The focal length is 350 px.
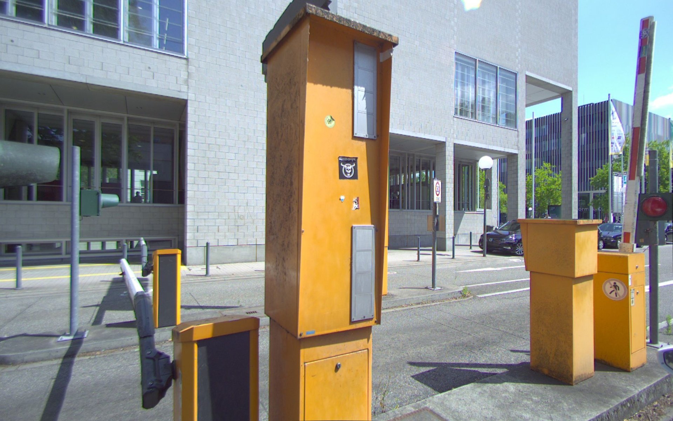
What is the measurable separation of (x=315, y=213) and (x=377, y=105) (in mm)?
502

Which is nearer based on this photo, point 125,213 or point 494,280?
point 494,280

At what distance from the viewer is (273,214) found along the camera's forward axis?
1484mm

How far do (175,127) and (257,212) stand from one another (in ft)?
40.9

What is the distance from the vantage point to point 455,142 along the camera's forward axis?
16677 millimetres

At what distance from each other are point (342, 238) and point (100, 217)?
8.15 m

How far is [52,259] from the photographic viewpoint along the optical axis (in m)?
10.2

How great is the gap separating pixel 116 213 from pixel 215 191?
12.5 feet

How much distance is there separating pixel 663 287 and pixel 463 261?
5.21 metres

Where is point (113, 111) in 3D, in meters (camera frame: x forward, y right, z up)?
(11.79, -7.73, 3.34)

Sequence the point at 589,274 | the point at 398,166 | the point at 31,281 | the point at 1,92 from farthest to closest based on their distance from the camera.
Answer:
the point at 398,166 > the point at 1,92 > the point at 31,281 > the point at 589,274

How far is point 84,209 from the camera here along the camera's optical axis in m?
3.96

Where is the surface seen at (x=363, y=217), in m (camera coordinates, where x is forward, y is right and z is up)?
(6.06, 0.43, -0.08)

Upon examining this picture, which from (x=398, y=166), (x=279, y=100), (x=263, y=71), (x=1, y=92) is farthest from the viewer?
(x=398, y=166)

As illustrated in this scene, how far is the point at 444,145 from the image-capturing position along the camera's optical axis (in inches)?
617

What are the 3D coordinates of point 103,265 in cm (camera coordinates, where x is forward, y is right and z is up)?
(933, -637, -135)

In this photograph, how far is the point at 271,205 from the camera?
1.49m

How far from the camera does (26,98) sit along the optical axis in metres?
10.4

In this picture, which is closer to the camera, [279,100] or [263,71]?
[279,100]

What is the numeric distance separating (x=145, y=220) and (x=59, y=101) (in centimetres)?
429

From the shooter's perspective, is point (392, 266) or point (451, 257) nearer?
point (392, 266)

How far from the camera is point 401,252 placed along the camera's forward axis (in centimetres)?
1366

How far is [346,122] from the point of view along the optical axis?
49.9 inches
